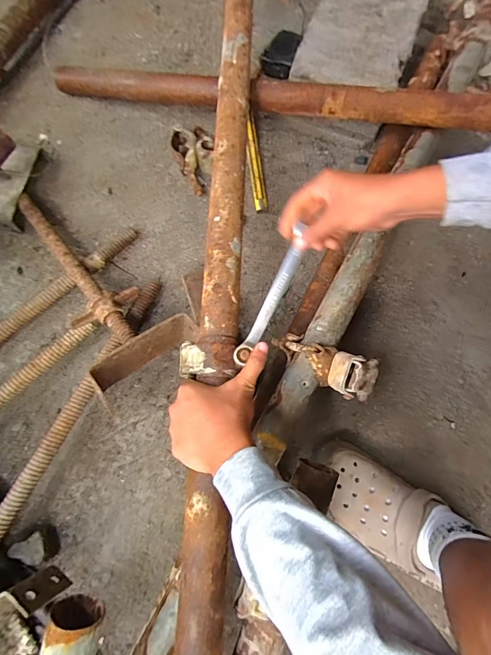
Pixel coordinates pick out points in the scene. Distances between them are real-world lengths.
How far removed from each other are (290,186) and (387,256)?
0.225 m

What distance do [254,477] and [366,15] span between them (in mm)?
773

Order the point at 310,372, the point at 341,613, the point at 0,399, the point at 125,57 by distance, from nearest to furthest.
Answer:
the point at 341,613
the point at 310,372
the point at 0,399
the point at 125,57

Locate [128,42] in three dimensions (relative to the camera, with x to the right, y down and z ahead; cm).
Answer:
(-25.0, -60.8, 76.6)

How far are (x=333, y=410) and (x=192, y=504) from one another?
0.938 feet

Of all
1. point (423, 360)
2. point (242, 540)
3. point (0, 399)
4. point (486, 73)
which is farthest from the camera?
point (486, 73)

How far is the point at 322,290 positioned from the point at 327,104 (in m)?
0.304

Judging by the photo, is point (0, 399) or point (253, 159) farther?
point (253, 159)

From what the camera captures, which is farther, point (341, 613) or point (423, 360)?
point (423, 360)

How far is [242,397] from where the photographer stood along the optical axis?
38.3cm

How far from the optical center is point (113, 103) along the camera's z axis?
73.3cm

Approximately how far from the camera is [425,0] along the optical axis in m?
0.642

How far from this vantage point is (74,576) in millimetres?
521

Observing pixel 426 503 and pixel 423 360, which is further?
pixel 423 360

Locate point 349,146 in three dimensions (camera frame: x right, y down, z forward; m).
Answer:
(0.204, -0.353, 0.702)

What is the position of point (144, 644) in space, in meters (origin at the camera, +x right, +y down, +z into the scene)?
(-0.108, 0.341, 0.386)

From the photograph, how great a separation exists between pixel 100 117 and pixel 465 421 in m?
0.880

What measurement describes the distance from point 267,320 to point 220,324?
0.057m

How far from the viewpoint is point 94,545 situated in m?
0.536

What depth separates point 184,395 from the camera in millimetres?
390

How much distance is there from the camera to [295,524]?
0.292 metres

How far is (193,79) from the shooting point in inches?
24.97

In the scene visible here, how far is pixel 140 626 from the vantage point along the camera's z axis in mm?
513
